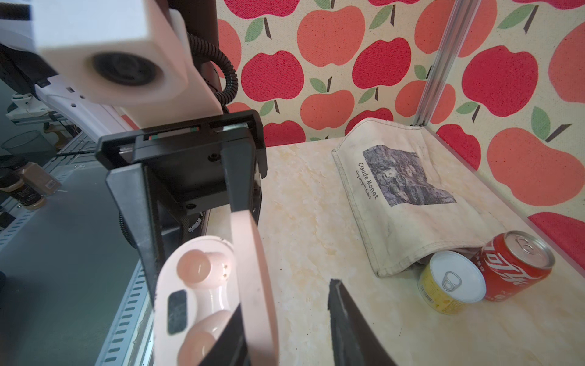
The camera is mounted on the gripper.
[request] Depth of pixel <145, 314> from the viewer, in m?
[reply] 0.367 m
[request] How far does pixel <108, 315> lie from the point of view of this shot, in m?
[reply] 0.370 m
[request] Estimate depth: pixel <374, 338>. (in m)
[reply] 0.065 m
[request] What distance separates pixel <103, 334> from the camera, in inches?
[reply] 13.8 in
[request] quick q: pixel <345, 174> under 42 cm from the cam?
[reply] no
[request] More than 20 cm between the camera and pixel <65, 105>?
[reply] yes
